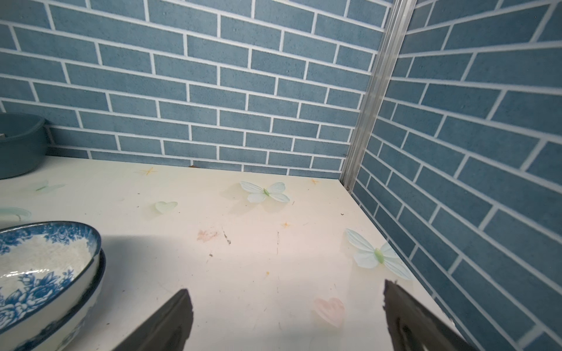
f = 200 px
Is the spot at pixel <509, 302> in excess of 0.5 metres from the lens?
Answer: Nope.
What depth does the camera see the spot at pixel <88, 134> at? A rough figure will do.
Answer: ~0.44 metres.
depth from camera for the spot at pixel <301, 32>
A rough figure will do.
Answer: ~0.41 metres.
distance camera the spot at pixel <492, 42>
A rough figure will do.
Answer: ~0.28 metres.
